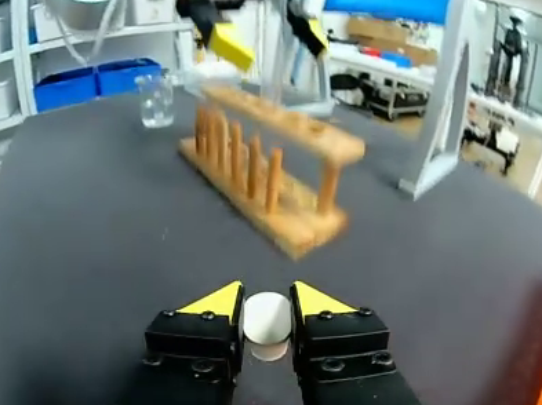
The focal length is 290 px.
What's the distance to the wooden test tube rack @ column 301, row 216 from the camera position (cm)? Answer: approx. 25.5cm
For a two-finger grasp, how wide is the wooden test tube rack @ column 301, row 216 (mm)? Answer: approx. 108mm
